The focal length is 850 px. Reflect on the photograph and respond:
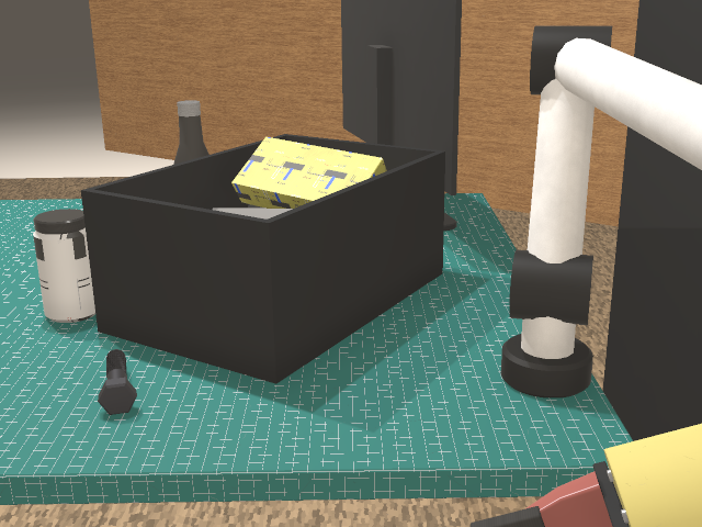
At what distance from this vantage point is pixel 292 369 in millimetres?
882

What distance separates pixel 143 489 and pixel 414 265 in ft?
1.60

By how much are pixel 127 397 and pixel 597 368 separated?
2228 millimetres

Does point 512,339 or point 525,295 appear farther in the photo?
point 512,339

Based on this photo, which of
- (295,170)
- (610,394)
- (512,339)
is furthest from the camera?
(610,394)

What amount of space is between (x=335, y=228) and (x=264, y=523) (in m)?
1.31

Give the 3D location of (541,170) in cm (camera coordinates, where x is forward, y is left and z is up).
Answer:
(82.6, -18.5, 9.0)

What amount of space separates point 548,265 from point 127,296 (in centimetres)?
46.0

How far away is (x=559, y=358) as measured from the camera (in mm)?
828

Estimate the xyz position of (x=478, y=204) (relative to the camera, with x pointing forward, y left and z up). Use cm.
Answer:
(149.8, -22.6, 10.4)

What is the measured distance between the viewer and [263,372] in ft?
2.84

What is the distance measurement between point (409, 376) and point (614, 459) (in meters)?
0.56

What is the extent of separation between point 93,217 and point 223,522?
4.197 ft

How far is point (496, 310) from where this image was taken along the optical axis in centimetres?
103.8

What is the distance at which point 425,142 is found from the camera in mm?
1227

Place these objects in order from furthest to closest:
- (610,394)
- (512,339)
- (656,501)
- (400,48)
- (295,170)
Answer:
(610,394)
(400,48)
(295,170)
(512,339)
(656,501)

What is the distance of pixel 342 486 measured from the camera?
2.350ft

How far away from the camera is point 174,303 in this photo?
0.91 metres

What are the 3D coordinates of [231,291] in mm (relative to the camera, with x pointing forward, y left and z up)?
(857, 120, -28)

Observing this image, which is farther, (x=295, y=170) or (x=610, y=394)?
(x=610, y=394)

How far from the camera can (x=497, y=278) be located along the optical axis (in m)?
1.14

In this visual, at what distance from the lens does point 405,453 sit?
73.4 centimetres
